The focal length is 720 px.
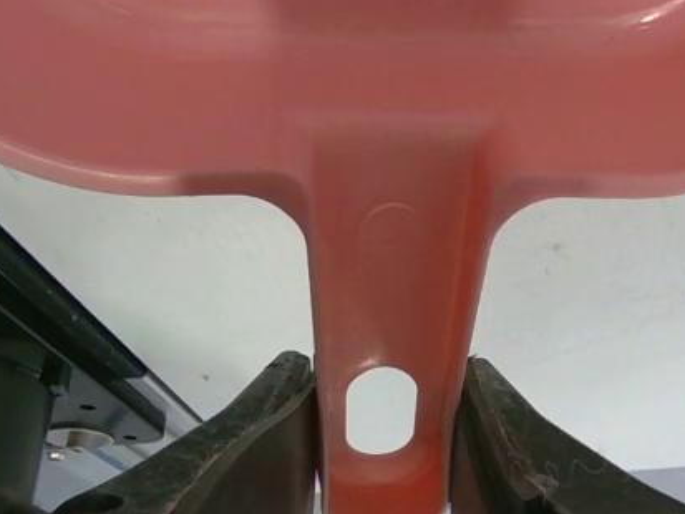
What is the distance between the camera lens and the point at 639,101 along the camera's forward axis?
100mm

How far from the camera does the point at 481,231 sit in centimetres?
9.8

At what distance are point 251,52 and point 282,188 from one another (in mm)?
28

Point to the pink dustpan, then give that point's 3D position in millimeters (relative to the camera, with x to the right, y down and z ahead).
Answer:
(362, 9), at (3, -38, 112)

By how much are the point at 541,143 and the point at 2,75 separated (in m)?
0.07

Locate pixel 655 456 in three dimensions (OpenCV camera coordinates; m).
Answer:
(0.180, 0.115, 0.397)

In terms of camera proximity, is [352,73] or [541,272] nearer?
[352,73]

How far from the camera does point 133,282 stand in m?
0.23

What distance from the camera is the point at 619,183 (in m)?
0.09

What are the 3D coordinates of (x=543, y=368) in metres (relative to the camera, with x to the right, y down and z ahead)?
(0.082, 0.045, 0.286)

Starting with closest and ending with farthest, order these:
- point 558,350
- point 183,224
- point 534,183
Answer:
point 534,183, point 183,224, point 558,350

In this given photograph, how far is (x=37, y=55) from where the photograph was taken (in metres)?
0.10

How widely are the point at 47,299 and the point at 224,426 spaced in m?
0.16

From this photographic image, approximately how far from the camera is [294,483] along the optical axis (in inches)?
4.11

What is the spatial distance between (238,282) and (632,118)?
148 millimetres

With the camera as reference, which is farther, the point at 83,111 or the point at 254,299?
the point at 254,299

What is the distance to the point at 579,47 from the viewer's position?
0.11 m

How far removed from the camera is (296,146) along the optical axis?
96mm
